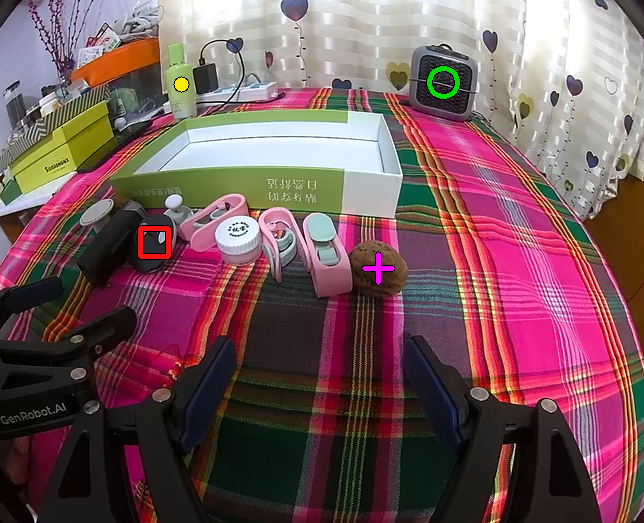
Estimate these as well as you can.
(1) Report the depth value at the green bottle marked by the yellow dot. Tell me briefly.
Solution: Estimated at 0.34 m.
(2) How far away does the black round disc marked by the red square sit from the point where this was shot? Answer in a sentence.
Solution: The depth is 0.14 m.
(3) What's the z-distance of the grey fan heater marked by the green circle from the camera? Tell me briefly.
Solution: Approximately 0.34 m.
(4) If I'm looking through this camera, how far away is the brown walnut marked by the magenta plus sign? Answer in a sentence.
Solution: I'd estimate 0.13 m.
